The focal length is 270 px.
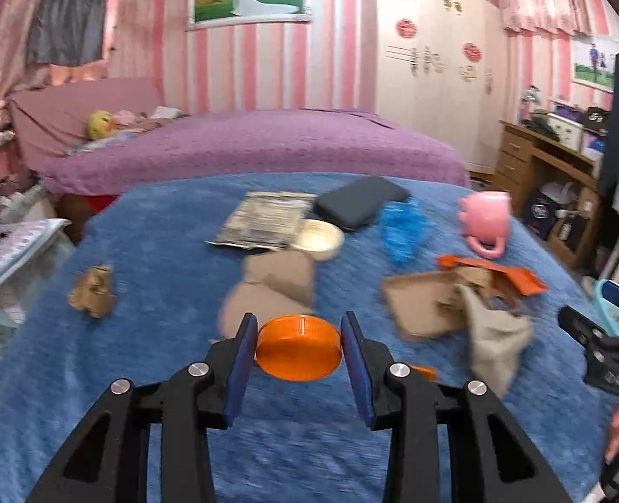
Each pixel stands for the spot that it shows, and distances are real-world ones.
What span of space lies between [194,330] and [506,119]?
3347 millimetres

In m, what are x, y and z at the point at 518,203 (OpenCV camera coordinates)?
(1.722, -0.395, 1.672)

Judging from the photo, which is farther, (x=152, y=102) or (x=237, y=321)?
(x=152, y=102)

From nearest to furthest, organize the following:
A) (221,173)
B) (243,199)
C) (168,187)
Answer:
(243,199), (168,187), (221,173)

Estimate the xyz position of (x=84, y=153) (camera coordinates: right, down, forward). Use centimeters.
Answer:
(-118.8, -53.3, 96.8)

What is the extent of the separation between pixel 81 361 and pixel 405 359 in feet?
0.852

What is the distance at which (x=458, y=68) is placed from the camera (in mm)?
1838

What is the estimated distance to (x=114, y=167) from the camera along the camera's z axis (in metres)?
0.872

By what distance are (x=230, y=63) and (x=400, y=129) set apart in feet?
6.819

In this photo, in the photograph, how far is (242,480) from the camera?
103 millimetres

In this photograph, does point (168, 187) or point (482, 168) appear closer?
point (168, 187)

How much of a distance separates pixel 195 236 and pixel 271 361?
243 millimetres

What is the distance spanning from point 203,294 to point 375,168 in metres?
0.913

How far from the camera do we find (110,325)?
0.597 ft

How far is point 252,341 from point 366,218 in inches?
10.81

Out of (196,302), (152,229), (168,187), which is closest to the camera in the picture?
(196,302)

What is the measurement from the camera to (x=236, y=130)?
1.134 meters

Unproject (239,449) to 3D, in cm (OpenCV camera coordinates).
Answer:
(-3.9, 11.3, 11.7)

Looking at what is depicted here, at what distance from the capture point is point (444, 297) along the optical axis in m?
0.236

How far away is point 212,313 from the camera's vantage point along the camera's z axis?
0.694 feet

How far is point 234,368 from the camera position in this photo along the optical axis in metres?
0.077

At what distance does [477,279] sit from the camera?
0.650 ft

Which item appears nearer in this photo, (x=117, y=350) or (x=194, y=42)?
(x=117, y=350)
